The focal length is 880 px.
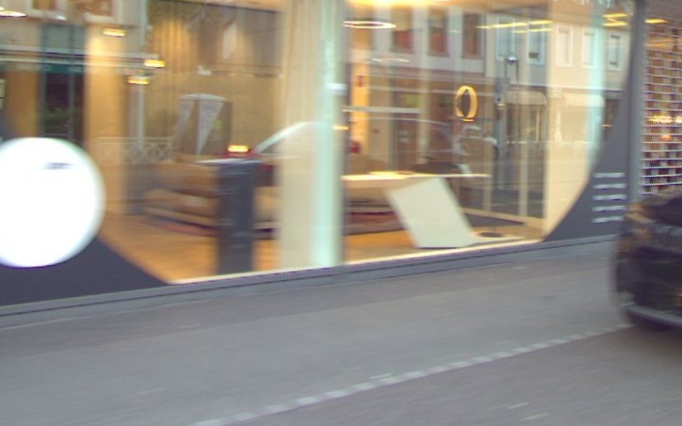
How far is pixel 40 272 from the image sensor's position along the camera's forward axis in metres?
6.06

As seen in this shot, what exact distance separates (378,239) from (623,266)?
4.54m

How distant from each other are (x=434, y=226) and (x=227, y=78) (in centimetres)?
461

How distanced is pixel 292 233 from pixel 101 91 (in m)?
5.58

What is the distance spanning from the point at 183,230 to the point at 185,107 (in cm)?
263

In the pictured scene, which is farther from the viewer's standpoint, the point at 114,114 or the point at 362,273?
the point at 114,114

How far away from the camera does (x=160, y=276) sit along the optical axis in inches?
301

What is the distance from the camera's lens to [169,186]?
11.6 m

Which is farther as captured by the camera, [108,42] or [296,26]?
[108,42]

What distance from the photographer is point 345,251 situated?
30.6ft

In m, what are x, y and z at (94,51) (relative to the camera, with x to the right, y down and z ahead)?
(-3.56, -2.24, 12.60)

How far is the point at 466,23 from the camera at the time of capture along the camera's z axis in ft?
48.6

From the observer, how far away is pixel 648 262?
18.8 feet

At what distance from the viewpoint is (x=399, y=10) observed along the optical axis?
43.1 ft

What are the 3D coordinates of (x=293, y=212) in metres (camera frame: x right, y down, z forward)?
(-0.43, -0.01, 8.03)

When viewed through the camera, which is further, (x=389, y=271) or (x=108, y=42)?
(x=108, y=42)

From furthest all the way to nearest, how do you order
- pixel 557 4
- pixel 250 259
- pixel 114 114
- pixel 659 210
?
pixel 114 114 → pixel 557 4 → pixel 250 259 → pixel 659 210

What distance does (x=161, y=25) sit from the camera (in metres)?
12.1

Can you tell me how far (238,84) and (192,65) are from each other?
0.80 metres

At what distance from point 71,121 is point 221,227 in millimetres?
9492

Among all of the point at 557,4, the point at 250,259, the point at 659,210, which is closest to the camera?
the point at 659,210

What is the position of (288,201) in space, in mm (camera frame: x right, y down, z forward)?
(-484, -103, 8098)

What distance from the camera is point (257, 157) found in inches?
303
